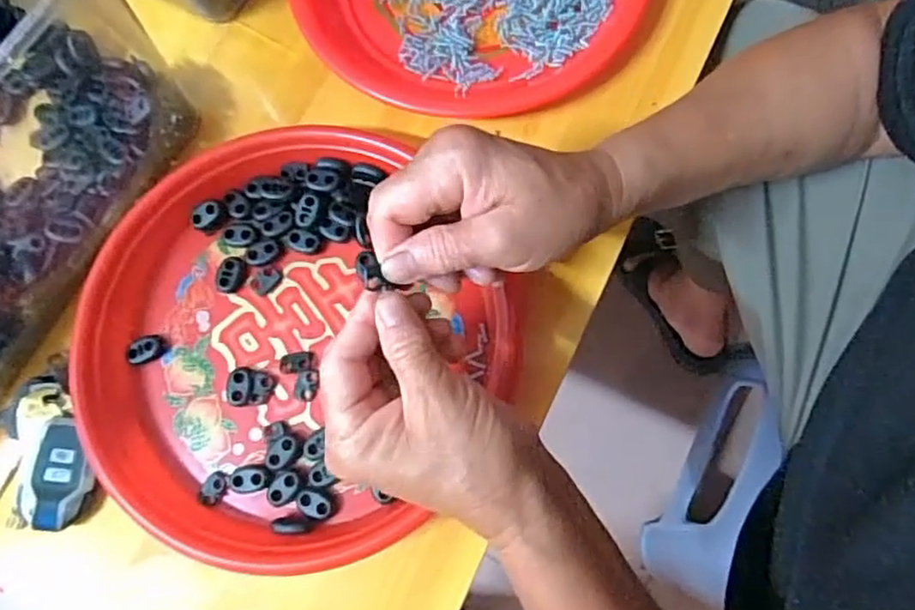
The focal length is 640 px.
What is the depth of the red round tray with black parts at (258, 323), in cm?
35.9
